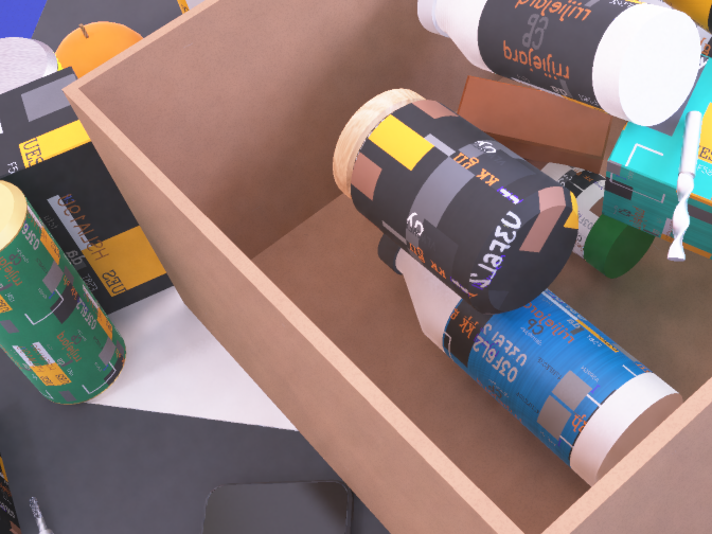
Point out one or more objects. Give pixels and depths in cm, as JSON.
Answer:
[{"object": "jar", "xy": [456, 200], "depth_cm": 43.2}, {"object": "bolt", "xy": [39, 517], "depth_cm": 51.6}, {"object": "can", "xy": [22, 289], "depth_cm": 47.9}]

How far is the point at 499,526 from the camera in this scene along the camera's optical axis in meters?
0.29

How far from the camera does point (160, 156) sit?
0.51 metres

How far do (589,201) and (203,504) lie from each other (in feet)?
0.83

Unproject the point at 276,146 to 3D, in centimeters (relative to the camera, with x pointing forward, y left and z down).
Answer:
(55.3, 4.4, -6.6)

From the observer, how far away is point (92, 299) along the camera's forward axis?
53.4cm

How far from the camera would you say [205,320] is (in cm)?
55.6

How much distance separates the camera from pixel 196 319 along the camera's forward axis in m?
0.58

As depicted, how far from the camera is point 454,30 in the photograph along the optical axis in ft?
1.59

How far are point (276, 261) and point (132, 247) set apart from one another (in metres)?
0.08

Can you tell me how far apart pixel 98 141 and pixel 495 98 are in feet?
0.69

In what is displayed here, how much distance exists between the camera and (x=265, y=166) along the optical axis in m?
0.56

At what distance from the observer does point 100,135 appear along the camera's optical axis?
0.45 metres

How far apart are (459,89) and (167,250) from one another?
0.743 feet

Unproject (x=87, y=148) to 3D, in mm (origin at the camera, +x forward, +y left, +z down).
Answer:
(502, 133, -59)
